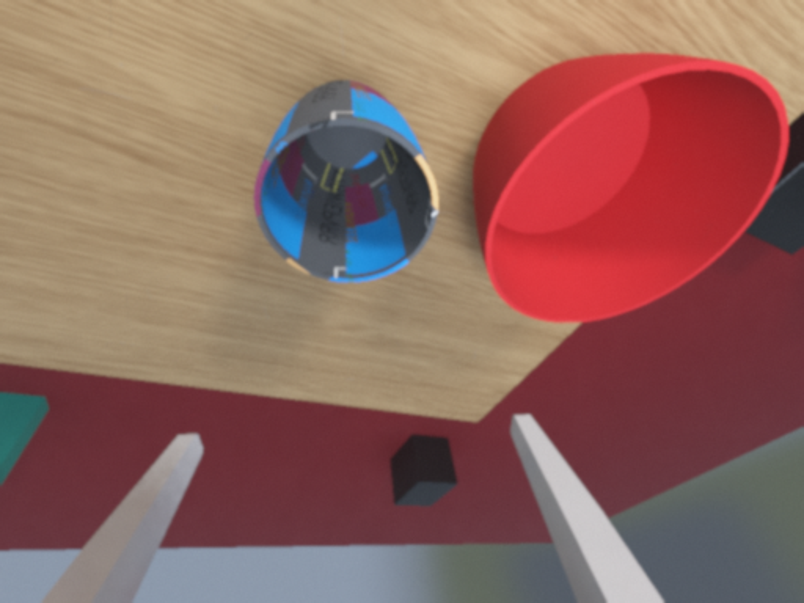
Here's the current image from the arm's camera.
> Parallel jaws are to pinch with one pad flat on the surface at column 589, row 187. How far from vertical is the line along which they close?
0 deg.
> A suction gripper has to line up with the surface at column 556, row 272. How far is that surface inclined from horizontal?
80 deg.
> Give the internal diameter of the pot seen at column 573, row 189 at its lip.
0.186 meters.
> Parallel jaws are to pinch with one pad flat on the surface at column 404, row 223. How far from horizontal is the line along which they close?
2 deg.
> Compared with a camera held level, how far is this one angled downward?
46 deg.
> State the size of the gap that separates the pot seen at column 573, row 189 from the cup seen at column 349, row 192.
0.043 meters.
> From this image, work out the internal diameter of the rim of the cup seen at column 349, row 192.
0.090 meters.
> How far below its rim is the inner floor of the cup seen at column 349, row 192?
0.124 meters.
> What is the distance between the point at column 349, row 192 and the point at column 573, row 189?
0.212 meters.
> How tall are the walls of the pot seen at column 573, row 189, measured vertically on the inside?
0.105 meters.
